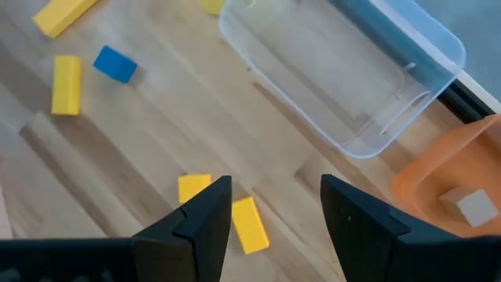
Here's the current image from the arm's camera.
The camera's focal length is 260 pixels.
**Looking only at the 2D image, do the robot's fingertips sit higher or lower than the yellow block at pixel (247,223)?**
higher

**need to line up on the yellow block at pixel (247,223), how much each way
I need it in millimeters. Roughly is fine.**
left 20 millimeters, then down 137 millimeters

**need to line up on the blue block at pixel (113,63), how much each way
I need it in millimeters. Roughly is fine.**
left 181 millimeters, then up 37 millimeters

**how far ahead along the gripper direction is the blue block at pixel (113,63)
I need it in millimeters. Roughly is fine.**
approximately 219 millimeters

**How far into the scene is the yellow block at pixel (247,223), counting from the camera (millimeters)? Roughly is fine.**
approximately 295 millimeters

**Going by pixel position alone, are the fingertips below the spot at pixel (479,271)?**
no

